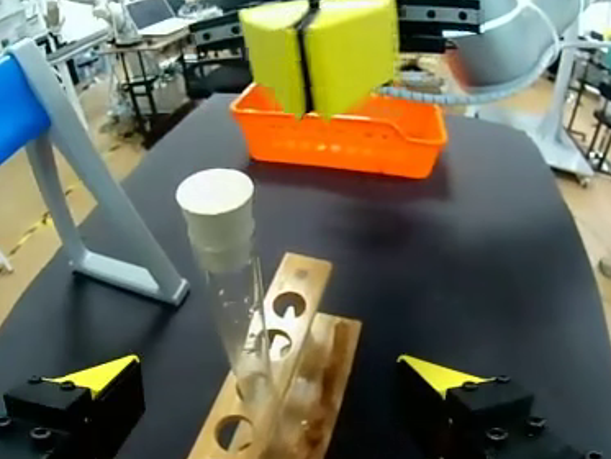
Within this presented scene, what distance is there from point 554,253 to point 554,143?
215.4cm

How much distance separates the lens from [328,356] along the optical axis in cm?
27.1

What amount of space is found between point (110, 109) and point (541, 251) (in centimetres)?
317.7

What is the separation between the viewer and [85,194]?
5.938 feet

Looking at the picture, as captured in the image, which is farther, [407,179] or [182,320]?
[407,179]

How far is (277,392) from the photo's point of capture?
181 mm

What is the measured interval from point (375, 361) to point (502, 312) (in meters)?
0.146

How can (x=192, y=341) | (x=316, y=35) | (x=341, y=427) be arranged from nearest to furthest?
(x=316, y=35) < (x=341, y=427) < (x=192, y=341)

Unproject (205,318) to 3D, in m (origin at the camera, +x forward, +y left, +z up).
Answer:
(0.315, 0.094, -0.086)

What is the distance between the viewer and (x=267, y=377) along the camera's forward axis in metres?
0.163

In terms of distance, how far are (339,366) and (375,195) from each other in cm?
24.5

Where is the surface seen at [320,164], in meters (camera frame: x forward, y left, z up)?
(0.488, -0.022, 0.092)

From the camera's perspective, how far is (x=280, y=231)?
1.307 feet

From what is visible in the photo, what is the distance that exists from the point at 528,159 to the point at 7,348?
81.2 cm

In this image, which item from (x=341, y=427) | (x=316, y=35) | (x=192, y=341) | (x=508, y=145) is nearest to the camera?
(x=316, y=35)

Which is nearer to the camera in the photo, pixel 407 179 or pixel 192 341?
pixel 192 341

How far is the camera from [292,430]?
224 mm

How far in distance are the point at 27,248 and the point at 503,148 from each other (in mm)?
2125

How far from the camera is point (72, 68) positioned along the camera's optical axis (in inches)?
143.70

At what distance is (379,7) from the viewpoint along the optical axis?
0.247 ft

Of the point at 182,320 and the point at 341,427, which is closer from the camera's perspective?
the point at 341,427

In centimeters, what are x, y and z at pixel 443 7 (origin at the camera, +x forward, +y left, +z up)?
(12.0, -6.3, 9.6)

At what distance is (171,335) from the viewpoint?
30.1 centimetres
